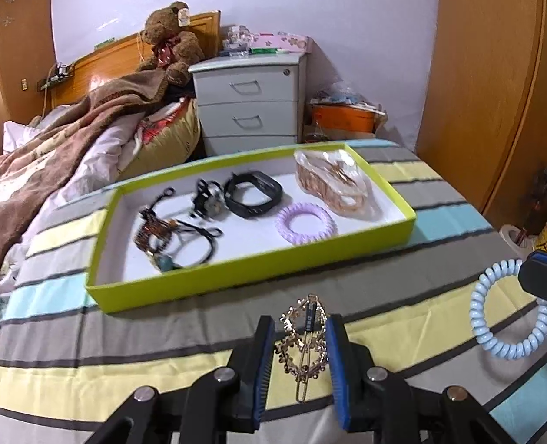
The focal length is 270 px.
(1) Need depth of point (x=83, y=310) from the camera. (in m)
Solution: about 0.185 meters
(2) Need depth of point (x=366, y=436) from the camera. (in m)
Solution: about 0.109 meters
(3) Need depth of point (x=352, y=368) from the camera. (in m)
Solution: about 0.075 meters
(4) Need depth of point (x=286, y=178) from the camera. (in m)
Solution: about 0.311 meters
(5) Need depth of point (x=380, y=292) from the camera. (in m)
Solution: about 0.188 meters
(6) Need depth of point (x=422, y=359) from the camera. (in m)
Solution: about 0.142 meters
